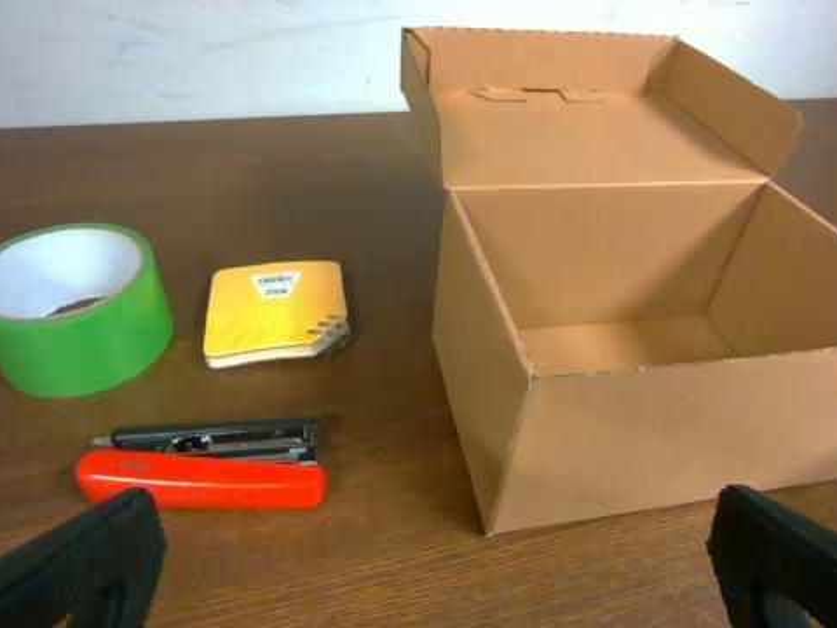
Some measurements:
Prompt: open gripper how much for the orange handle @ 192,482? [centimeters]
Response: 2.1 cm

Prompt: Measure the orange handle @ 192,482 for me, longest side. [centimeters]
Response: 10.2 cm

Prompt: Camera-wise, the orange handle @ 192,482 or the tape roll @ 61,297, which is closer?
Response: the orange handle

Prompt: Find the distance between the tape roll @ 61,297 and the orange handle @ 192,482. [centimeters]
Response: 17.7 cm

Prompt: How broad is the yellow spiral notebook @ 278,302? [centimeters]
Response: 7.8 cm

